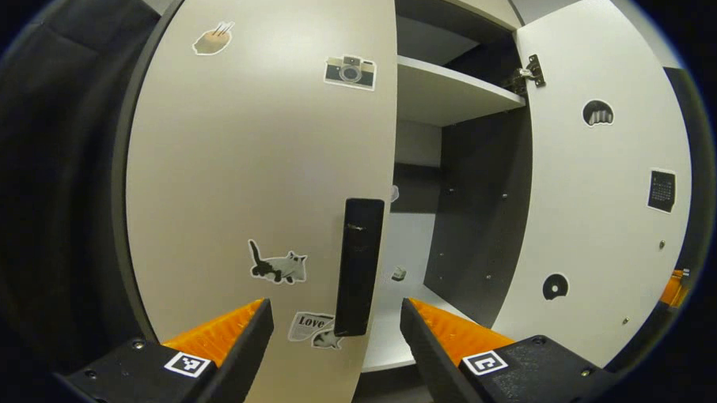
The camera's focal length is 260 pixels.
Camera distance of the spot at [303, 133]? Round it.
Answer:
Around 8 in.
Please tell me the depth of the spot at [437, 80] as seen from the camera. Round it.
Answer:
It's about 11 in away.
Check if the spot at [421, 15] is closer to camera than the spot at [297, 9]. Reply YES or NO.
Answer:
NO
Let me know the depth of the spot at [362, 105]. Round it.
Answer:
That's 8 in.
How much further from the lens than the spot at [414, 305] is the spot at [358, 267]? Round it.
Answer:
2 in.
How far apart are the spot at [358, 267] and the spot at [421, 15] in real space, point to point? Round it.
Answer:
I get 17 in.
